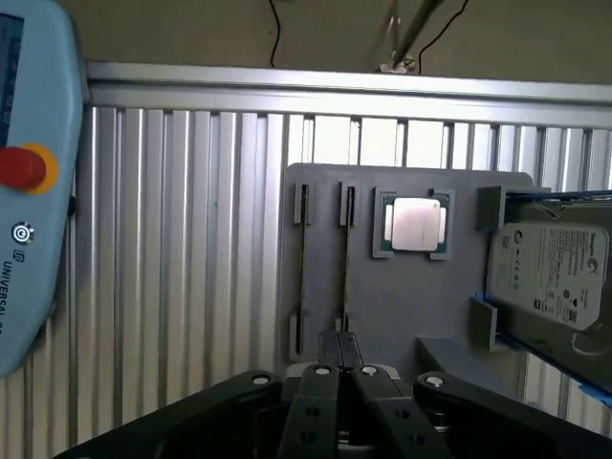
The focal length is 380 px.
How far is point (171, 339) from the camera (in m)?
0.329
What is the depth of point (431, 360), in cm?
28.6
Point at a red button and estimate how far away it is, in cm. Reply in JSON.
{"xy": [22, 166], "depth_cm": 25.9}
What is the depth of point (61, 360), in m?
0.330
